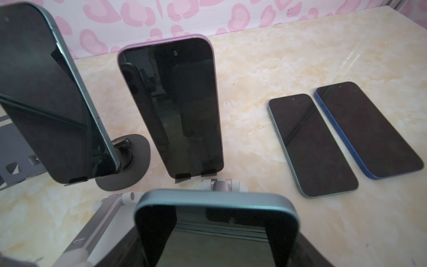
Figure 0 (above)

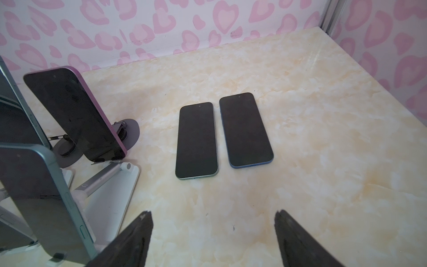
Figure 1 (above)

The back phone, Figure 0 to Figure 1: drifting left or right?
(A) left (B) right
(A) left
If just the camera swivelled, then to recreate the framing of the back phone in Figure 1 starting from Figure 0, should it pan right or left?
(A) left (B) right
(B) right
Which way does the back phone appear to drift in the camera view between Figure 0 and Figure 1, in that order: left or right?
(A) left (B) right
(A) left
